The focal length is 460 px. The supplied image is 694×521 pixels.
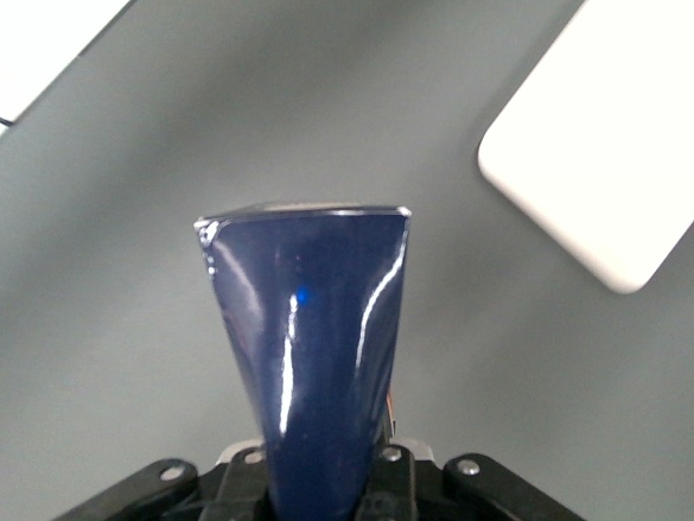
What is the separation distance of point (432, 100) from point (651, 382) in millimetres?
366

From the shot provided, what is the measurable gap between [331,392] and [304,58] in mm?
423

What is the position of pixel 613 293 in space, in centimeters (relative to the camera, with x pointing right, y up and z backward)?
(27.1, -3.4, -45.6)

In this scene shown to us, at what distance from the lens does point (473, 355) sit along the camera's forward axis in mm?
451

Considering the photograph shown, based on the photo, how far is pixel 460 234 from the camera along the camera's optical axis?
0.45 m

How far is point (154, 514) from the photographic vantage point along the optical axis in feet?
0.34

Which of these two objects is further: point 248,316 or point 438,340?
point 438,340

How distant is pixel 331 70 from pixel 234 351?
0.41 meters

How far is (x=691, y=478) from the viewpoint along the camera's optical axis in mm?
464

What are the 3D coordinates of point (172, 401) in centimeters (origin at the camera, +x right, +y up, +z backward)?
(-16.7, -13.5, -44.3)

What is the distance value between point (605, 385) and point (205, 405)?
0.40 metres

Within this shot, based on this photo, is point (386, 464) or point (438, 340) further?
point (438, 340)

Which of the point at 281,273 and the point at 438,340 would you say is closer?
the point at 281,273

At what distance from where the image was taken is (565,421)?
1.496 ft

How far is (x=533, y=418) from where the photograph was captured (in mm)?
454

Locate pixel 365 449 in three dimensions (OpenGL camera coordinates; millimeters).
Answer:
(4, -44, -107)

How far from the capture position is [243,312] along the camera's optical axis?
0.326 ft

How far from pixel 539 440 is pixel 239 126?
43.3cm

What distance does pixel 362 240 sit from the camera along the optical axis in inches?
4.06

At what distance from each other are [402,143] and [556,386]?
290 mm

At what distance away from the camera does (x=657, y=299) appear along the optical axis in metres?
0.46
